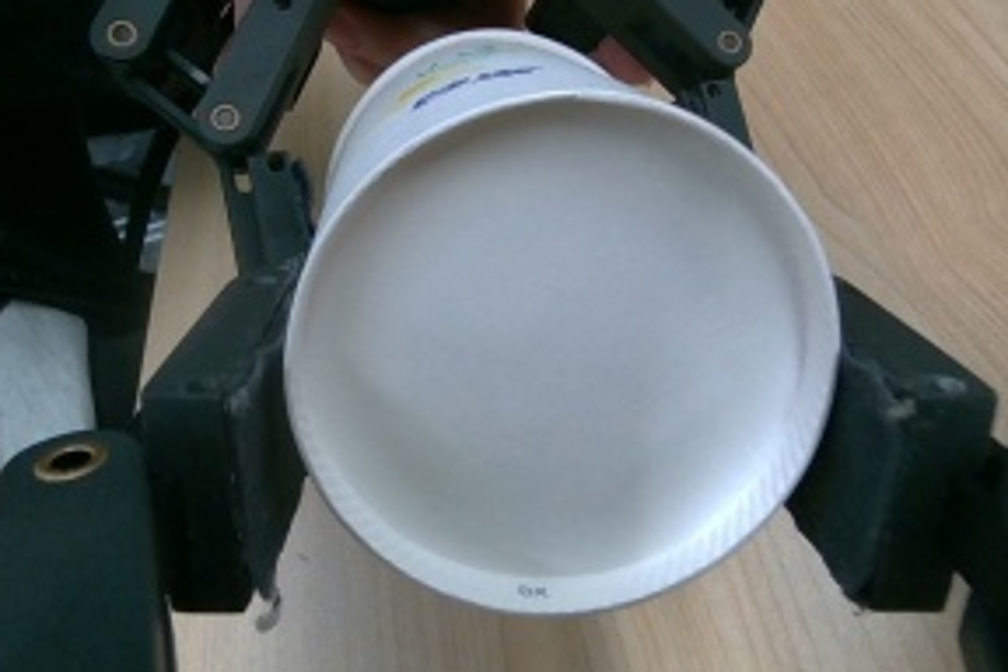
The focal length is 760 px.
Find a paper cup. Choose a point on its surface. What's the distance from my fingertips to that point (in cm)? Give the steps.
Where the fingertips would meet: at (527, 317), depth ≈ 11.2 cm
Paper cup: at (565, 351), depth ≈ 7.5 cm
Forward = object depth - fingertip depth = 7.5 - 11.2 = -3.7 cm
Right of the fingertips ≈ 0.1 cm
Down from the fingertips ≈ 0.1 cm
Distance = sqrt(forward^2 + right^2 + down^2) = sqrt((-3.7)^2 + 0.1^2 + 0.1^2) = 3.7 cm
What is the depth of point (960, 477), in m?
0.071
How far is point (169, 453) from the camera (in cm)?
6.9
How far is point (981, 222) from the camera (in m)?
0.235
